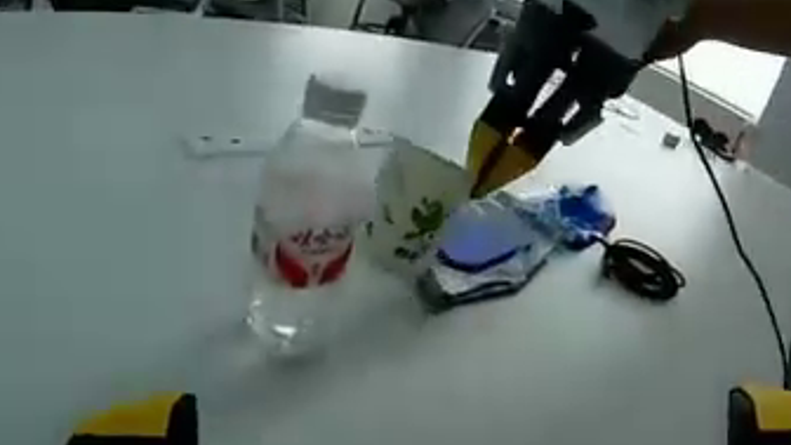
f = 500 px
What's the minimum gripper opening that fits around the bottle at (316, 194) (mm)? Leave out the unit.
59
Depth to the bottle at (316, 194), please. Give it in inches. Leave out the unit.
9.7
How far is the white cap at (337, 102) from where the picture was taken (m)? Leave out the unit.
0.235
